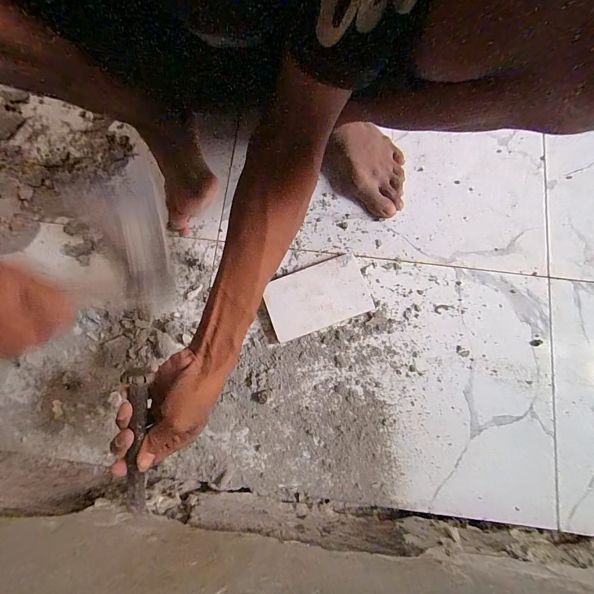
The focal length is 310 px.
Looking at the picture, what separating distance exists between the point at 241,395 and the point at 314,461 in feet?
0.424

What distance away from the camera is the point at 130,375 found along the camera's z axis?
28.3cm

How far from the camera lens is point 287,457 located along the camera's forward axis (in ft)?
1.334

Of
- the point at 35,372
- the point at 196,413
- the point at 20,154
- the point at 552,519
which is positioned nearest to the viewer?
the point at 196,413

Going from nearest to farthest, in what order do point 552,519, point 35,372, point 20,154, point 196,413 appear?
point 196,413 < point 552,519 < point 35,372 < point 20,154

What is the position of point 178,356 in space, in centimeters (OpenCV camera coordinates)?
(-12.3, 6.1, 31.8)

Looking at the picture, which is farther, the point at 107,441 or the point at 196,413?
the point at 107,441

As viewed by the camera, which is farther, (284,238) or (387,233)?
(387,233)

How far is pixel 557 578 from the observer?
0.948 feet

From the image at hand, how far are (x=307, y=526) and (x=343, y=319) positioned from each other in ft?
0.822

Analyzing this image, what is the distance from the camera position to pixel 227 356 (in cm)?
31.5

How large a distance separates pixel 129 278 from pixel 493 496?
576 mm

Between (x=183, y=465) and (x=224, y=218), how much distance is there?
35.5cm

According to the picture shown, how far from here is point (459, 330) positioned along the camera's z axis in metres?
0.432

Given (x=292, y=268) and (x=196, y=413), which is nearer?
(x=196, y=413)

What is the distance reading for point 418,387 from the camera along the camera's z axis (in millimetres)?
418

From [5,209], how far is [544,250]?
2.684ft

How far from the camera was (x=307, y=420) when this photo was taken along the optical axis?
0.415 meters

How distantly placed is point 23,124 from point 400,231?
64.7 cm

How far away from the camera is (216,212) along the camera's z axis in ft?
1.567

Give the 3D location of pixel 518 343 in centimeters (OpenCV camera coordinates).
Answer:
(30.7, 6.4, 42.3)

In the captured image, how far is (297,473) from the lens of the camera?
0.403 metres

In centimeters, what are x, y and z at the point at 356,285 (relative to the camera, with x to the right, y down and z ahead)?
(8.5, -1.6, 43.8)
